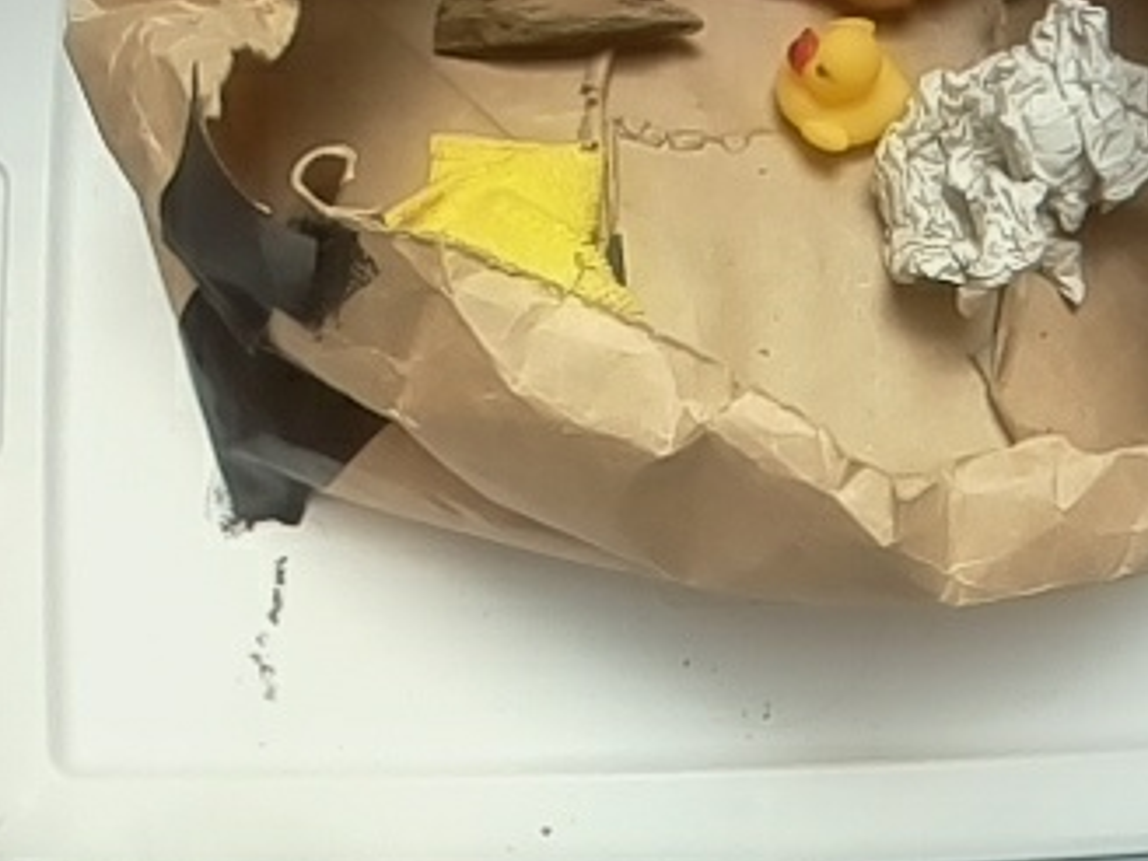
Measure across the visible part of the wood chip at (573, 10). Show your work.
Physical span ≈ 6.6 cm
Opposite edges: (435, 10), (691, 10)
Apparent span = 691 - 435 = 256 px
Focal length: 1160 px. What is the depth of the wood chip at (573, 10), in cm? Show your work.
Depth = focal length · physical span / apparent span = 1160 · 6.6 / 256 = 29.9 cm
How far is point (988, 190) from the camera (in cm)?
26.5
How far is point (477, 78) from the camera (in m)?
0.304
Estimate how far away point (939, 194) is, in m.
0.275
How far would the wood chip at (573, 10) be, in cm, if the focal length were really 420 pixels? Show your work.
Depth = focal length · physical span / apparent span = 420 · 6.6 / 256 = 10.8 cm
